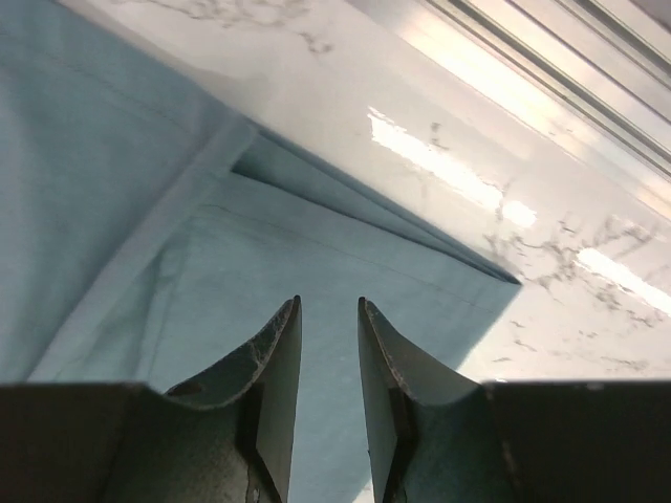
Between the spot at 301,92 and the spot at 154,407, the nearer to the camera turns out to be the spot at 154,407.
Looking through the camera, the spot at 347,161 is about 7 inches away.
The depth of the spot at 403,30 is 6 inches.
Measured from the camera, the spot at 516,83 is 7 inches away.
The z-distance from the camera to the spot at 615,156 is 7 inches.
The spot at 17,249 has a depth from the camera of 7 inches.
